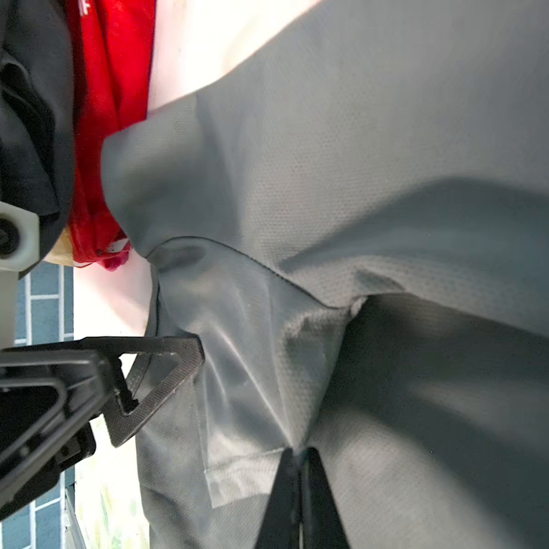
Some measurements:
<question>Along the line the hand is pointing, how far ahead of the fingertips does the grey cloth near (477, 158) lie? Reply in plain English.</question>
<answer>Counting only the direction the gripper points, the grey cloth near (477, 158) is ahead of the jaw tips by 1.0 in.</answer>
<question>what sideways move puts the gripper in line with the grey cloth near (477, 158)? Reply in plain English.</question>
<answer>Compared with the fingertips, the grey cloth near (477, 158) sits off to the side by 2.0 in right.</answer>
